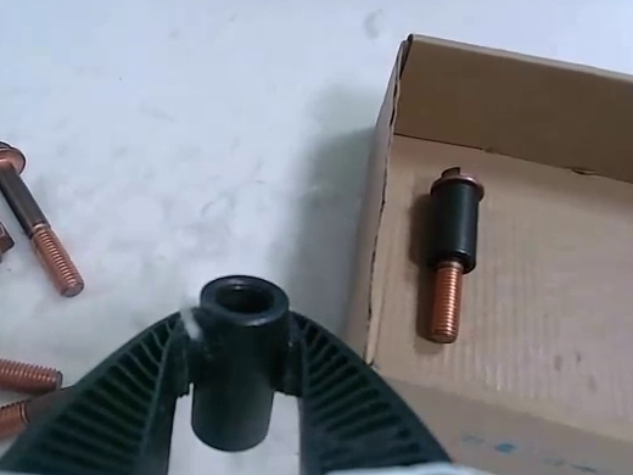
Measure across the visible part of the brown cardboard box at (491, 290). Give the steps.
True size ≈ 15.0 cm
Endpoints: (491, 50), (491, 470)
Size in the image = 470 - 50 = 420 px
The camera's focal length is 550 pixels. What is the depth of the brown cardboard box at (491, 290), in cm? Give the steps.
Distance from the camera = focal length × true size / size in the image = 550 × 15.0 / 420 = 19.6 cm
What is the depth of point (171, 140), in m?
0.253
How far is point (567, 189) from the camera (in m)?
0.244
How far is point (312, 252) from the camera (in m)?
0.222
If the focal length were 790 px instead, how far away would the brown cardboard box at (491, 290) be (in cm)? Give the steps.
Distance from the camera = focal length × true size / size in the image = 790 × 15.0 / 420 = 28.2 cm
